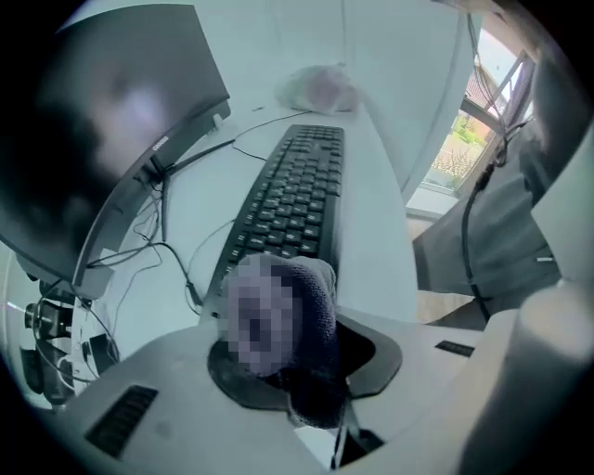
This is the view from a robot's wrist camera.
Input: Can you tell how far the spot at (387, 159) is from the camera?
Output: 23.1 cm from the camera.
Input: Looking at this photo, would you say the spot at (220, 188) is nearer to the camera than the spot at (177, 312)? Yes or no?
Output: No.
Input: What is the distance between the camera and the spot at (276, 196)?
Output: Looks like 17.7 cm.
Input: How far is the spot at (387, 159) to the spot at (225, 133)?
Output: 50.7 cm
